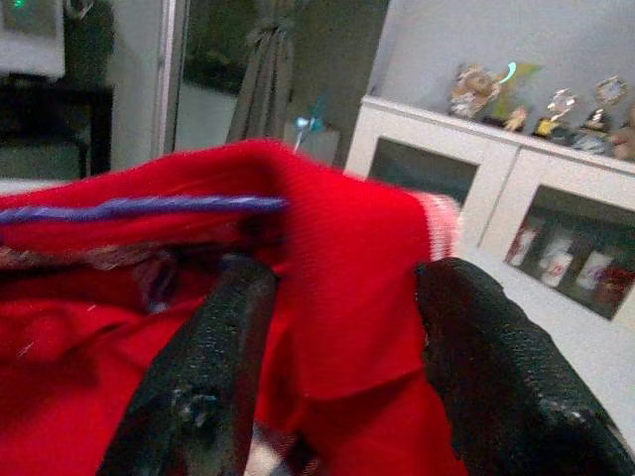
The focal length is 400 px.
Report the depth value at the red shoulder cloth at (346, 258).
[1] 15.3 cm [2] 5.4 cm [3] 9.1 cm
3
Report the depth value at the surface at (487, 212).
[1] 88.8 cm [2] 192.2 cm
1
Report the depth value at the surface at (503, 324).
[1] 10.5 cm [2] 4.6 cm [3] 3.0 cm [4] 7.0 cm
4
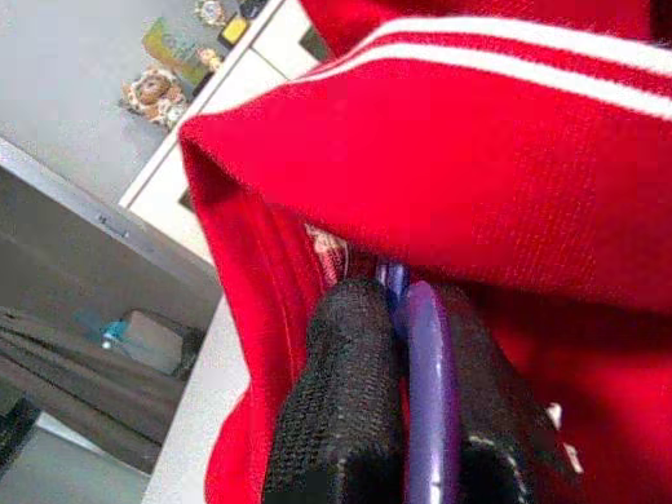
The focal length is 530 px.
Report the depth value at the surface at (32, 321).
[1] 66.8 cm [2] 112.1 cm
2
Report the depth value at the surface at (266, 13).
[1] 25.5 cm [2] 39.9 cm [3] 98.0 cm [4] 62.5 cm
3
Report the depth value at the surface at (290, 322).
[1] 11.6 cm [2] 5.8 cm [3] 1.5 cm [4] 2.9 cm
1
